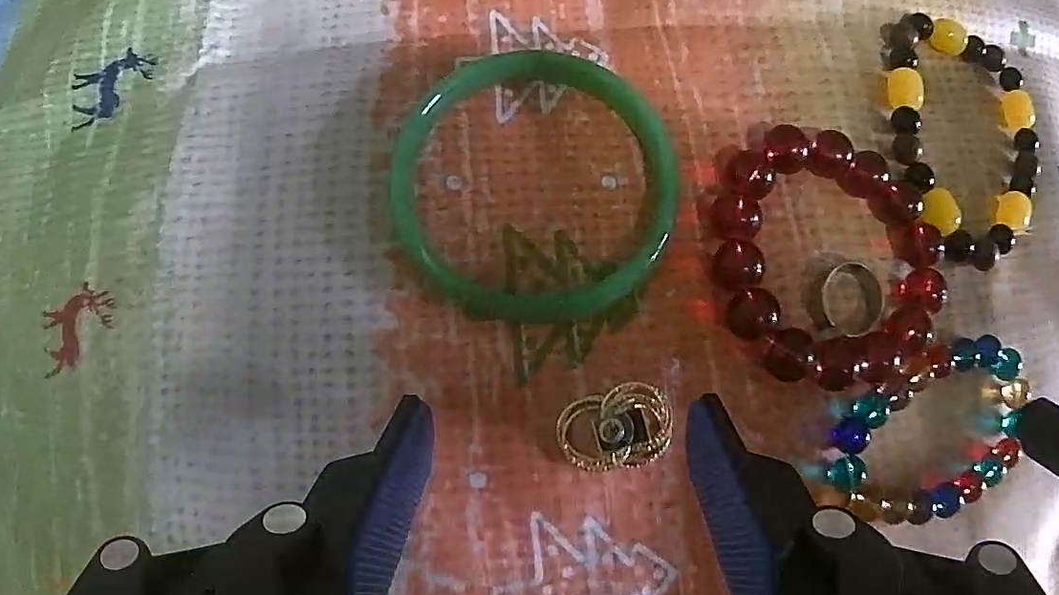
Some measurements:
From this photo, how wide is the gold charm near (635, 427)? Answer in a sentence.
Answer: A gripper closing on the gold charm near (635, 427) needs an opening of about 18 mm.
Tell me the distance between the camera and the patterned cloth. Answer in a sentence.
Answer: The patterned cloth is at a depth of 149 mm.
How long is the gold charm near (635, 427), as best you can tell? Answer in a sentence.
Answer: The object referred to as the gold charm near (635, 427) is roughly 27 mm long.
So how far away from us is the gold charm near (635, 427) in this picture? Answer in a sentence.
Answer: The distance from the camera to the gold charm near (635, 427) is 130 mm.
